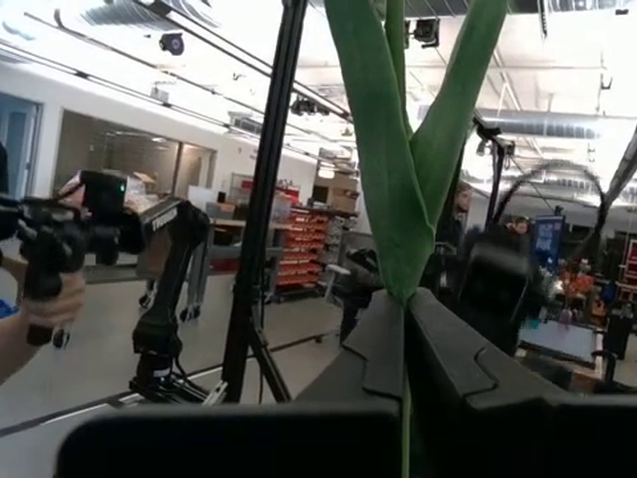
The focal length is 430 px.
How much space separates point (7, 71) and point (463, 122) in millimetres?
5728

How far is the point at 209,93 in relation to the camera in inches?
204.03

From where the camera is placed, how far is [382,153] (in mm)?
90

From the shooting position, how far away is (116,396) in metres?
2.69

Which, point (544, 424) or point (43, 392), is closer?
point (544, 424)

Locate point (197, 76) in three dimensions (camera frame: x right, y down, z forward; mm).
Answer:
(-1388, -1886, 5078)

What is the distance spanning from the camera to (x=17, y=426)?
228.5cm

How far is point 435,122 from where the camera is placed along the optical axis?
93 mm

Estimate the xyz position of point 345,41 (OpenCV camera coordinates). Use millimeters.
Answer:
(6, -43, 93)

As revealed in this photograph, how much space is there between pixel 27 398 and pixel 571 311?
122.29 inches

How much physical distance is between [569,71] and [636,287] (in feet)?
8.43

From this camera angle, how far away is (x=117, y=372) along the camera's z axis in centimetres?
299.9

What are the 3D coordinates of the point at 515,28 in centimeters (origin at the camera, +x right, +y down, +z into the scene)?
(147.9, -157.7, 304.6)

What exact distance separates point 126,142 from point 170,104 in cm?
66.0

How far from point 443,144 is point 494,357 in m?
0.05

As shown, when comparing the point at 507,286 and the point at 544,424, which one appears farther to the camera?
the point at 507,286

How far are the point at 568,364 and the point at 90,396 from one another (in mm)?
2596

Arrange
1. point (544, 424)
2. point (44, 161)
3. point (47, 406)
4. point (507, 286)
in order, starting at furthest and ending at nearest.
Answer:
point (44, 161) > point (47, 406) > point (507, 286) > point (544, 424)

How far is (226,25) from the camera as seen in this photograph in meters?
3.22

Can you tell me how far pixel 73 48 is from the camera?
15.106ft

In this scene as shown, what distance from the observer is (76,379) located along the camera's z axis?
111.35 inches

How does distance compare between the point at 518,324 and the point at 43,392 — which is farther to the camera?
the point at 43,392

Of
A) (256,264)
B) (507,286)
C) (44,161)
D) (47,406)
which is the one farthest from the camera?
(44,161)
